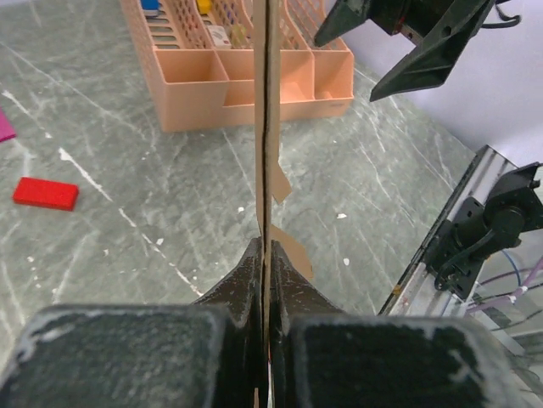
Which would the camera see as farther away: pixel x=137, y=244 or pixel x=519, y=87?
pixel x=519, y=87
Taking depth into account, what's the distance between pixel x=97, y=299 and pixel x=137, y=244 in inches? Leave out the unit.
2.8
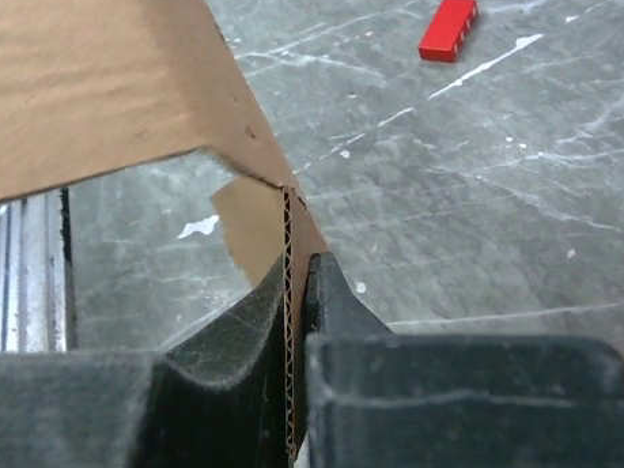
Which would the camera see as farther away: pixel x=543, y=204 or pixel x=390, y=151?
pixel x=390, y=151
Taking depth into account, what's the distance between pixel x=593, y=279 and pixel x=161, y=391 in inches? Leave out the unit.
12.4
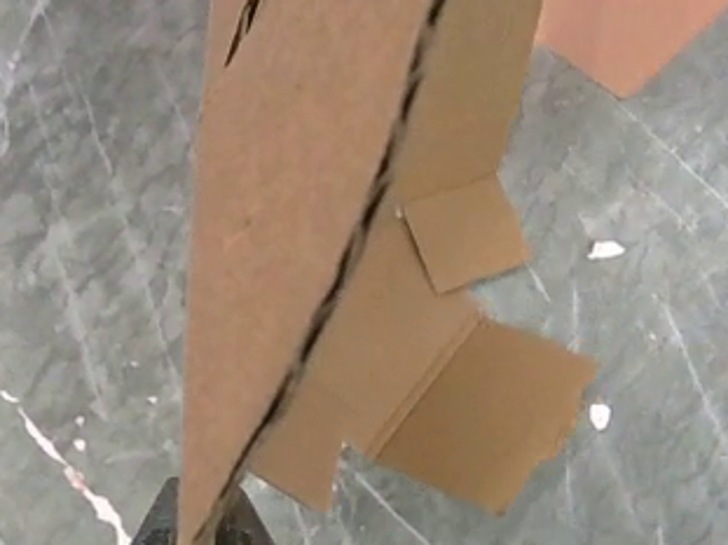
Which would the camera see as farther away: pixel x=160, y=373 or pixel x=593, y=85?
pixel x=593, y=85
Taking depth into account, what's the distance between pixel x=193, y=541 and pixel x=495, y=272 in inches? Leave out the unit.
11.4
